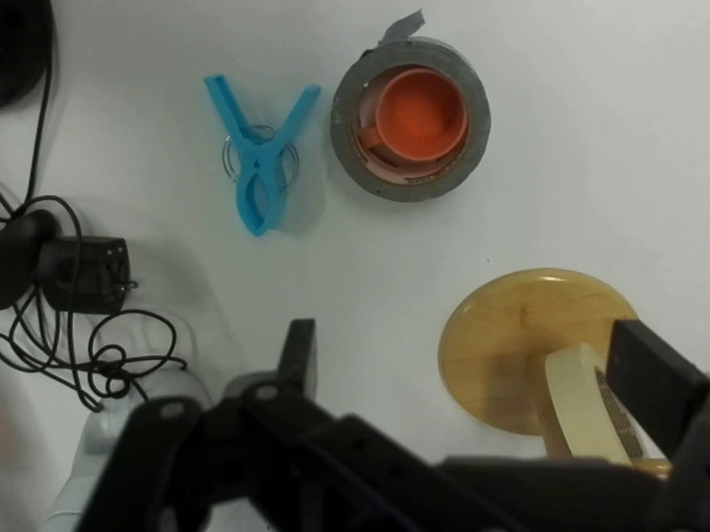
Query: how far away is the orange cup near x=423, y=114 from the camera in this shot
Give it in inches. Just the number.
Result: 14.9
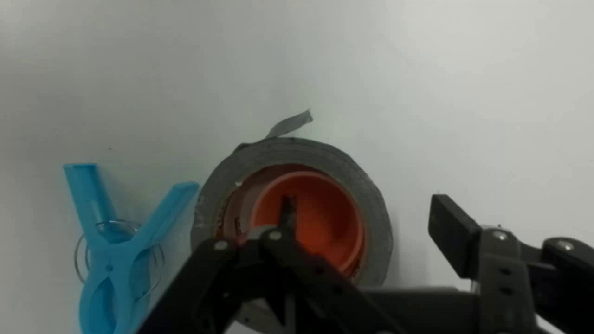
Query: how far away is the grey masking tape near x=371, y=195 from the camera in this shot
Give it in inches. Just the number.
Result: 6.3
